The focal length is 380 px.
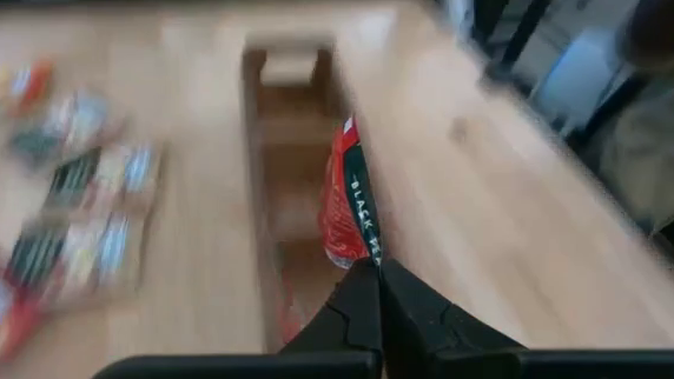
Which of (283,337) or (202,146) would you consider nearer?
(283,337)

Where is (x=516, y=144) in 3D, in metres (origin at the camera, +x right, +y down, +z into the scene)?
(0.162, -0.041, 0.346)

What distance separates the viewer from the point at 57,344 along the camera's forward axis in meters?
0.20

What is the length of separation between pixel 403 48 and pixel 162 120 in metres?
0.26

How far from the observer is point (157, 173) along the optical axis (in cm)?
27.7

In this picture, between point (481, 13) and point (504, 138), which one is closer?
point (504, 138)

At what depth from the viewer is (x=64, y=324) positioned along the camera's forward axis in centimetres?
20.5

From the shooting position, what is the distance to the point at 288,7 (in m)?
0.45

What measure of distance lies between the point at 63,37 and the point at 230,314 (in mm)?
331

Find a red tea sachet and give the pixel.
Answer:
(348, 203)

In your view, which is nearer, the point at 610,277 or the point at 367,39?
the point at 610,277

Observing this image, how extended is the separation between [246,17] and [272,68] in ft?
0.32

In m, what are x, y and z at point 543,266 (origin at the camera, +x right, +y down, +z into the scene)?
(0.146, 0.054, 0.266)

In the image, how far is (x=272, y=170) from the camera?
0.27 m

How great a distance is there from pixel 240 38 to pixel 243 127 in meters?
0.14

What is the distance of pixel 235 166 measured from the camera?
291 millimetres

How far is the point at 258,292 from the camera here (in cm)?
23.0

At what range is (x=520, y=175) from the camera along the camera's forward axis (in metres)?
0.32
